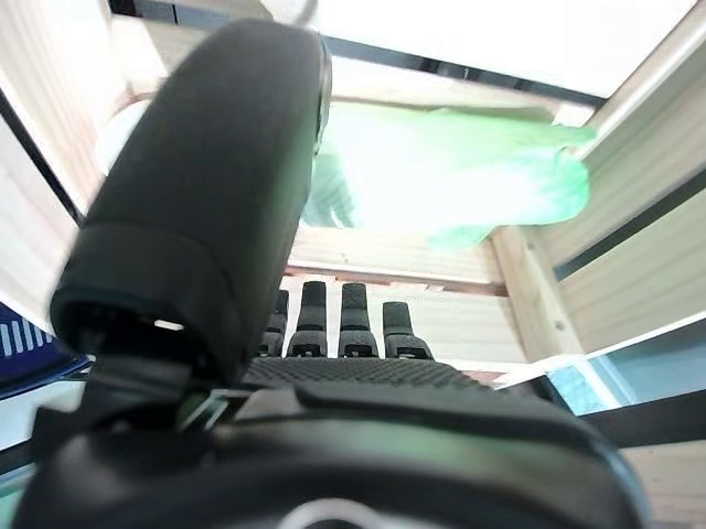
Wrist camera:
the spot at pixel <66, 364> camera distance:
566 mm
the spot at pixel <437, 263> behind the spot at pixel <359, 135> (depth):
89 mm
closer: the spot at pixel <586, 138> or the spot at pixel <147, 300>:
the spot at pixel <147, 300>
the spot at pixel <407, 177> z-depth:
213 mm
